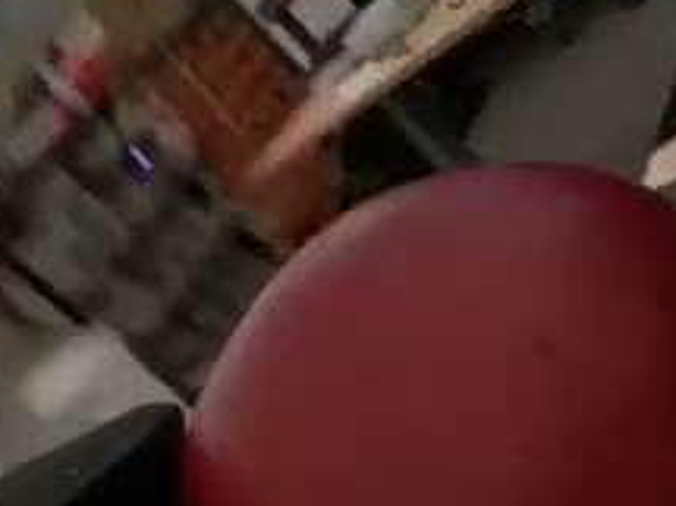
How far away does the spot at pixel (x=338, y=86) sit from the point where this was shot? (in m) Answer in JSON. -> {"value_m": 2.847}
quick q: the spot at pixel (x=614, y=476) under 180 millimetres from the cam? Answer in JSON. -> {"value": true}
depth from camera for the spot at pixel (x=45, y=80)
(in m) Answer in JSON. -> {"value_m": 4.270}
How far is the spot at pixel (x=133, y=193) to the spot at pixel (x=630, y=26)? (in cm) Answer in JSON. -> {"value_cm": 209.4}
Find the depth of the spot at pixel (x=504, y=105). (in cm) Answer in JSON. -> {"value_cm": 440.4}
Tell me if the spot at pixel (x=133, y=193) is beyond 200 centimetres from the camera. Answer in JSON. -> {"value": true}
